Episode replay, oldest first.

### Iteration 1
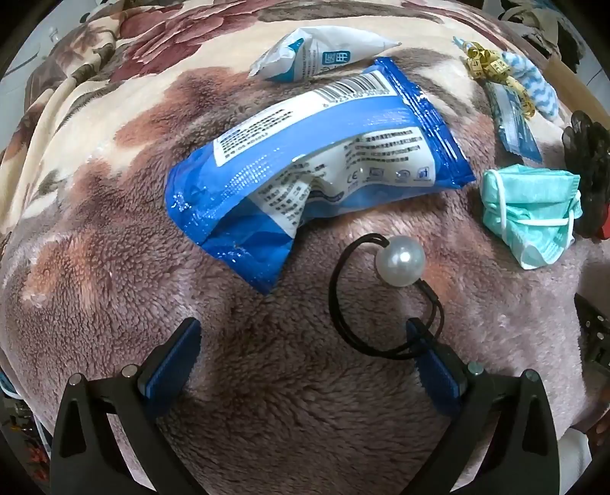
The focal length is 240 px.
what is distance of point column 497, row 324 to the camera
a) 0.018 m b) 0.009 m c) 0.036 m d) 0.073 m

d

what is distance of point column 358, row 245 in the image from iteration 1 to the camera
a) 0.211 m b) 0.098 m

b

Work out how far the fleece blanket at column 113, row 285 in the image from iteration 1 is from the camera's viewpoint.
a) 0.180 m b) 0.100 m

b


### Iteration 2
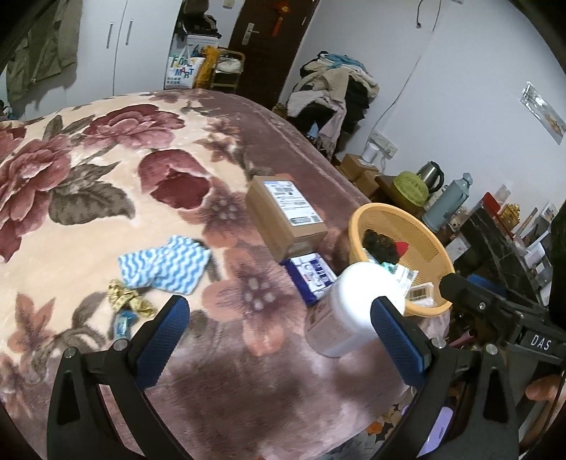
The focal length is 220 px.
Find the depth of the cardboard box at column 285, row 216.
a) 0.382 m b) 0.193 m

a

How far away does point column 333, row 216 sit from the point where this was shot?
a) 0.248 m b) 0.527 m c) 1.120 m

b


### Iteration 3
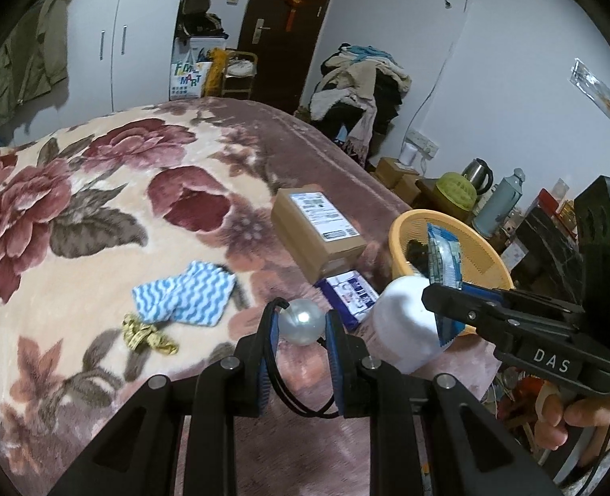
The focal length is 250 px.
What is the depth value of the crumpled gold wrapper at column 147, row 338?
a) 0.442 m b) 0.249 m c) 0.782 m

b

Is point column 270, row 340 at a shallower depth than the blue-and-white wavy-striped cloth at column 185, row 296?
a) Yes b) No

a

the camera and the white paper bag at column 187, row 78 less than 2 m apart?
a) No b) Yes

b

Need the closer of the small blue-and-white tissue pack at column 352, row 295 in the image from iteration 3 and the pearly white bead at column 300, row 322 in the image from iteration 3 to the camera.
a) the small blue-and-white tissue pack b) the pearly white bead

b

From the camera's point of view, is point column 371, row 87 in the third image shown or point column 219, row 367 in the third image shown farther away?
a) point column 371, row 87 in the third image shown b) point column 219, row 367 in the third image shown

a

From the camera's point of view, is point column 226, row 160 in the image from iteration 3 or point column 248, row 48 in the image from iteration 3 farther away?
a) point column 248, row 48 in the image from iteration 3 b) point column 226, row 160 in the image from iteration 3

a

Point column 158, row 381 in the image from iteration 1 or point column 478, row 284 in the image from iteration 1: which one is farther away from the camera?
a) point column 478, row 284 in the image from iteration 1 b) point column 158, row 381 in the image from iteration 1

a

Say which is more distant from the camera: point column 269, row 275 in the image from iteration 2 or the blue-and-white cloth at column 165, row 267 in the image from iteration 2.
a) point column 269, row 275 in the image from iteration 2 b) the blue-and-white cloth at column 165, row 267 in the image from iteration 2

a

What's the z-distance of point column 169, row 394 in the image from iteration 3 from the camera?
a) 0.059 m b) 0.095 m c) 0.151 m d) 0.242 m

a

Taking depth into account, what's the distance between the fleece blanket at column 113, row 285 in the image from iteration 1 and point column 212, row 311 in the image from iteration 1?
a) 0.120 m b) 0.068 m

b

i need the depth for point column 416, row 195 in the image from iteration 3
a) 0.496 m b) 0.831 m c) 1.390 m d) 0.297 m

c

